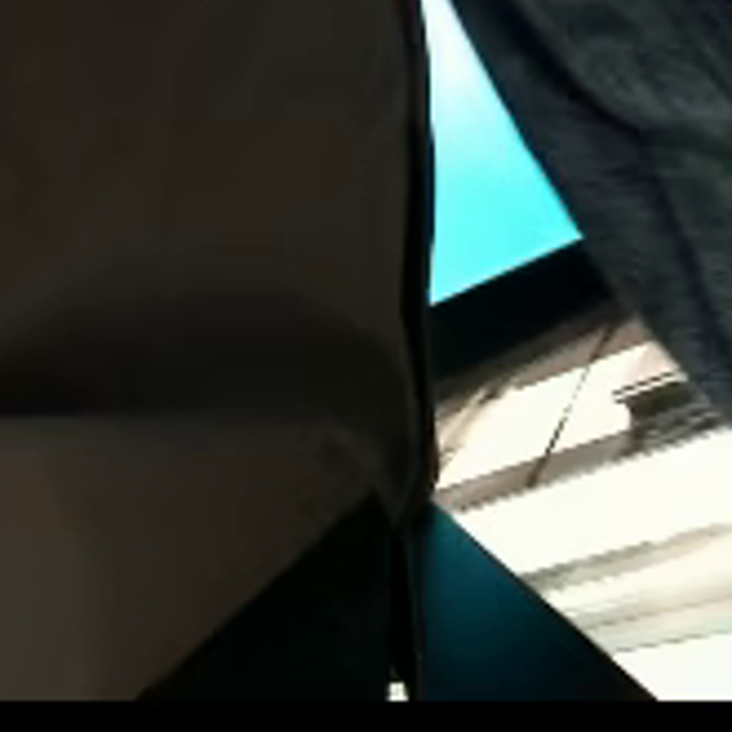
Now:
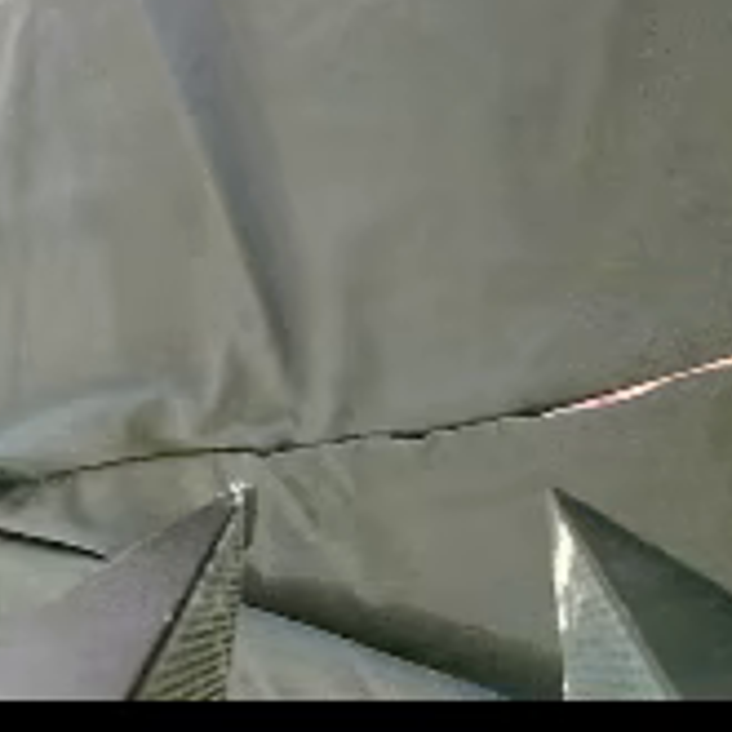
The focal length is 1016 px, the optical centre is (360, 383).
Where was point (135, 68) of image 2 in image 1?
out of view
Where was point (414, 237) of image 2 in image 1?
out of view
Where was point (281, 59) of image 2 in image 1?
out of view
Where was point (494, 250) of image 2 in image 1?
out of view
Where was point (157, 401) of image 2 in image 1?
out of view
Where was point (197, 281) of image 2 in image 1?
out of view
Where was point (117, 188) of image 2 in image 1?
out of view
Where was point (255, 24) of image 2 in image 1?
out of view
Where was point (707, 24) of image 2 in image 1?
out of view
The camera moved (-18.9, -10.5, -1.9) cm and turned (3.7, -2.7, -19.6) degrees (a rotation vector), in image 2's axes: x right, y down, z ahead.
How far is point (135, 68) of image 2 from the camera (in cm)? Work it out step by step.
In image 1: out of view, so can't triangulate
Depth by eye ≈ 44.1 cm
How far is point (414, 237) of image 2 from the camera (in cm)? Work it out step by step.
In image 1: out of view, so can't triangulate
Depth by eye ≈ 38.3 cm
